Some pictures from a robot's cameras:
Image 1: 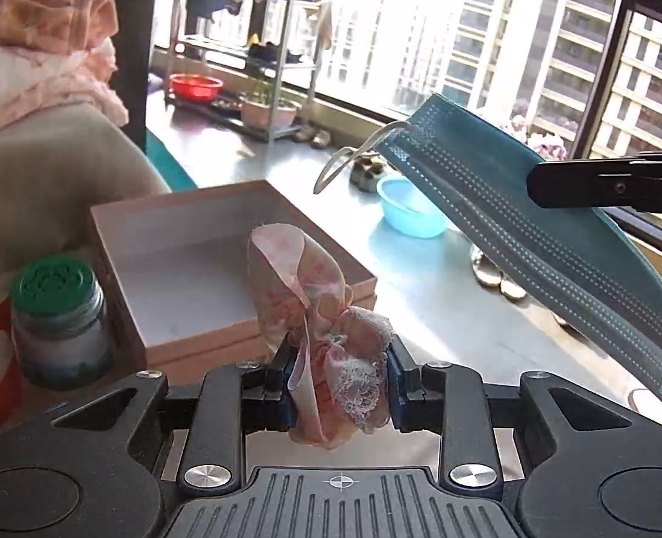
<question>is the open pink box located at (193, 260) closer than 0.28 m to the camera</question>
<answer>no</answer>
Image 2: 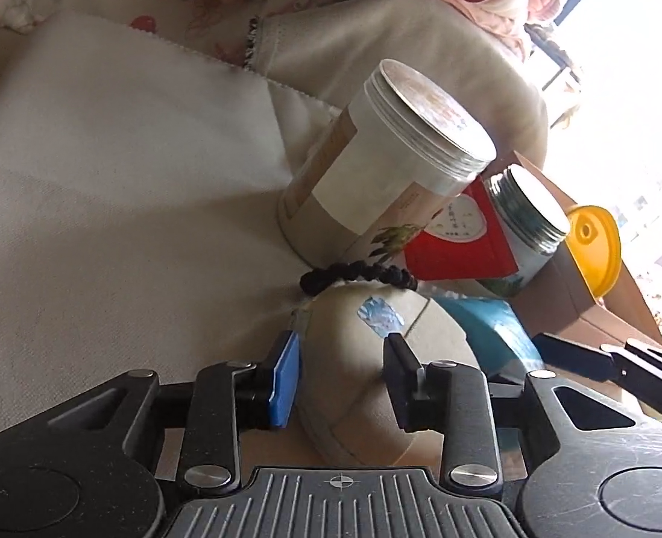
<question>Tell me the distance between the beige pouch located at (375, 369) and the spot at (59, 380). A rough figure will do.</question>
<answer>0.1 m</answer>
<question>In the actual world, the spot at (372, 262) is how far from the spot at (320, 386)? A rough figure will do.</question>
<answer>0.1 m</answer>
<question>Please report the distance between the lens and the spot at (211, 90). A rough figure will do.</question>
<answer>0.3 m</answer>
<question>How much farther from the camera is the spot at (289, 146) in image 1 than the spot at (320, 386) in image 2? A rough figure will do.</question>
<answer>2.1 m</answer>
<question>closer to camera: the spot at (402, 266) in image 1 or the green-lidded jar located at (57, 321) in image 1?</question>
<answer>the green-lidded jar located at (57, 321) in image 1</answer>
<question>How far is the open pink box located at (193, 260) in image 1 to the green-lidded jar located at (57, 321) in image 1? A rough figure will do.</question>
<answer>0.2 m</answer>
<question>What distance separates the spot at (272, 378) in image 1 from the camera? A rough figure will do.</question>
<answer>0.1 m</answer>
